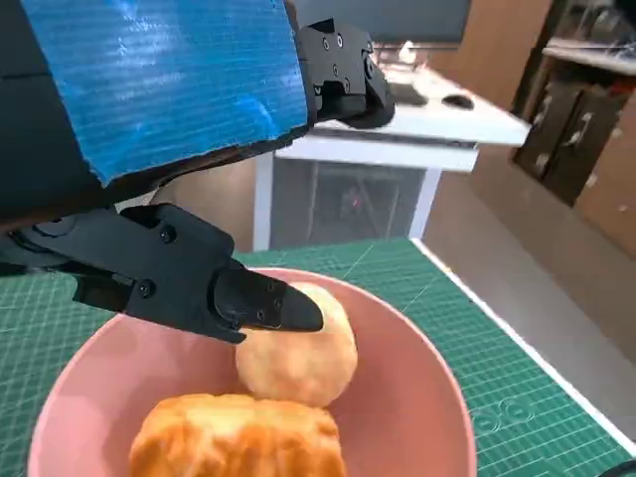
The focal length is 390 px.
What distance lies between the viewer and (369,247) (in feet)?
1.658

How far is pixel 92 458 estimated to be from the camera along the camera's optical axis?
170 mm

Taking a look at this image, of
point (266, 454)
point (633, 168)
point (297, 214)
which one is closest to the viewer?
point (266, 454)

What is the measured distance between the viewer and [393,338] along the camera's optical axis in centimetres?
24.3

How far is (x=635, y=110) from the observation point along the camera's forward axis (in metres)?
2.069

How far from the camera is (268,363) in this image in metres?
0.188

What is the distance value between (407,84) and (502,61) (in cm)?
236.4

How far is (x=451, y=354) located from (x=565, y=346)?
4.452 ft

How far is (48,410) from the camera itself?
15.9 centimetres

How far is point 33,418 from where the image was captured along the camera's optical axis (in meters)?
0.259

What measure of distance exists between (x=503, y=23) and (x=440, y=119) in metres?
2.661

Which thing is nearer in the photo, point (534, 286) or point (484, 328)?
point (484, 328)

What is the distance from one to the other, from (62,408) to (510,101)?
135.17 inches

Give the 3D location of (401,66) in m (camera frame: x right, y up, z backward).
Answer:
(0.302, 0.620, -1.374)

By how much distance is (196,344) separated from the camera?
24.5 centimetres

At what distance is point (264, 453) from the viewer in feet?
0.572

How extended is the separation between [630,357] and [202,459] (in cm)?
174.9

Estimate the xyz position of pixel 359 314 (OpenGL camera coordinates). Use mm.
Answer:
(28, -49, -259)

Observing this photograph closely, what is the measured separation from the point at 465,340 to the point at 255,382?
25.3 centimetres

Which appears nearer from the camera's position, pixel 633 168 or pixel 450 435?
pixel 450 435

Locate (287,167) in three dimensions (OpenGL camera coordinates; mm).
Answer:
(-97, 245, -1300)

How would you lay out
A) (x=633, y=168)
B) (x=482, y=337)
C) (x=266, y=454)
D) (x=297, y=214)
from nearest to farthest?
1. (x=266, y=454)
2. (x=482, y=337)
3. (x=297, y=214)
4. (x=633, y=168)

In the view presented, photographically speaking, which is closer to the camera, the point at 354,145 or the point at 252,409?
the point at 252,409
